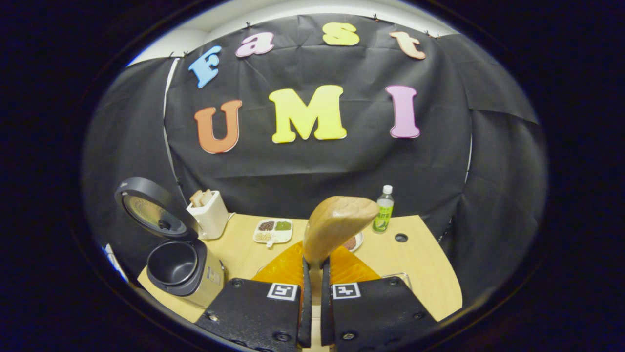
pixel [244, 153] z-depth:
71.8 cm
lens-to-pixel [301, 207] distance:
81.1 cm
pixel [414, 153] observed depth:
64.5 cm
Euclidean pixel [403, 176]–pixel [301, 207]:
55.7 cm
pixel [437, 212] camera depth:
72.2 cm
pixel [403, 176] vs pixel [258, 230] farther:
pixel [403, 176]
